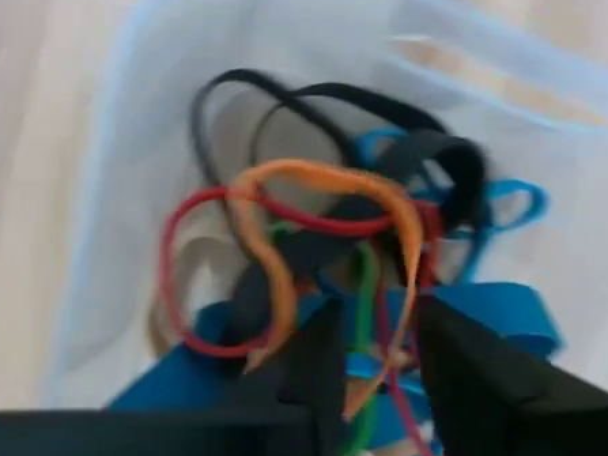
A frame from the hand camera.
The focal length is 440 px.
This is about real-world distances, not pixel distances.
What's the as-the-crow-flies distance from point (x=128, y=115) to point (x=328, y=7)? No need to be exact.
Roughly 7 cm in a straight line.
distance point (x=23, y=222) and point (x=535, y=117)
No need to be exact.
That's roughly 17 cm.
Could you estimate how far point (x=91, y=211) is from the camera? No need to be exact.
Roughly 14 cm.
If I'm looking through this camera, how far away is point (x=23, y=222)? No need to be exact.
About 13 cm from the camera.
Checking: how far is point (x=333, y=164) from my camera right now? No need to be exact.
Estimated at 14 cm.
